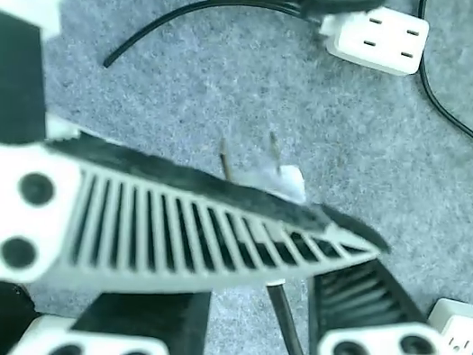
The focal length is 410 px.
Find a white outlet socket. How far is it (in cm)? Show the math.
Location: (377, 40)
Endpoints: (322, 22), (422, 50)
Size in pixels = √((422 − 322)² + (50 − 22)²) = 104 px
Actual size ≈ 5.7 cm
Depth = focal length × actual size / size in pixels = 410 × 5.7 / 104 = 22.5 cm
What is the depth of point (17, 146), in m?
0.06
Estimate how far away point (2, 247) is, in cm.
6.2
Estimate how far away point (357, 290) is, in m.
0.09
